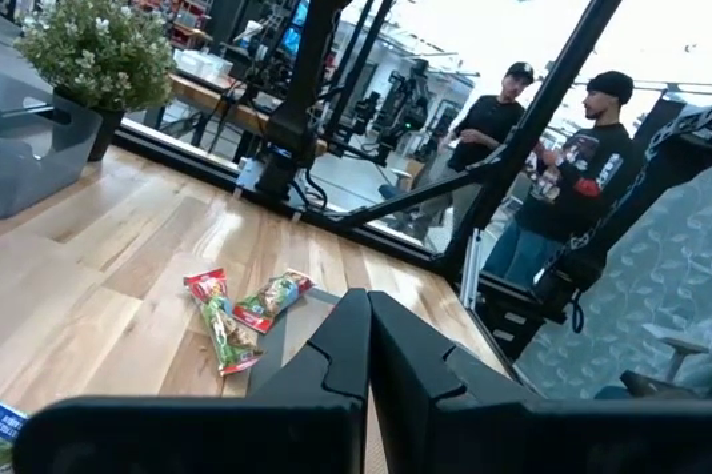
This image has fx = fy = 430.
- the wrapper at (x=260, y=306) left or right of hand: left
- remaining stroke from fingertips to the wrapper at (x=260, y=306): 29 cm
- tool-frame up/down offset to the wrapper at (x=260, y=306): down 16 cm
